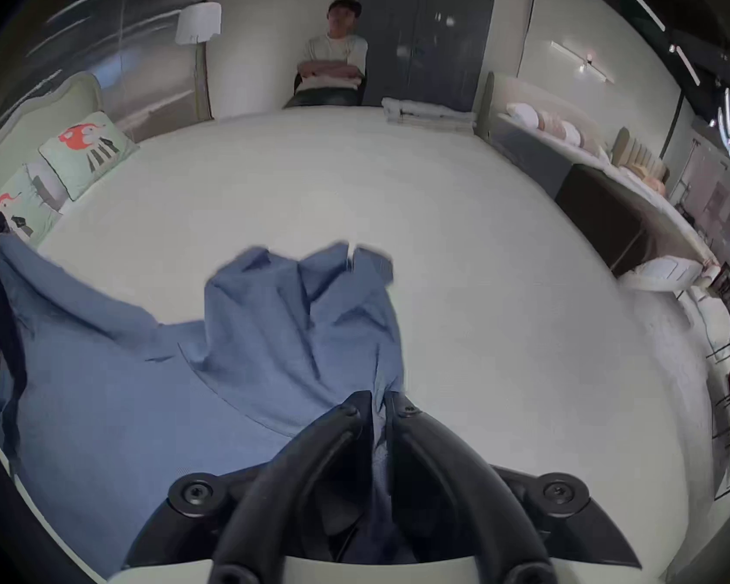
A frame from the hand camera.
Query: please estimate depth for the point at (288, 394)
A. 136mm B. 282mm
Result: A.
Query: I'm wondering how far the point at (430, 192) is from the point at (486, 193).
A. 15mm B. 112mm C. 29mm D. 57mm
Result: B.
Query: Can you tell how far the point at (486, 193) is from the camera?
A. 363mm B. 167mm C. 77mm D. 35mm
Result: A.
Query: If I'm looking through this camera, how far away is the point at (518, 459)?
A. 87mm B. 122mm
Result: B.
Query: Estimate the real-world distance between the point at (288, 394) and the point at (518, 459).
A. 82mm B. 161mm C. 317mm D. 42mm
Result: B.
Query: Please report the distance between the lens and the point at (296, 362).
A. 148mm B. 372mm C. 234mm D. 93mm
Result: A.
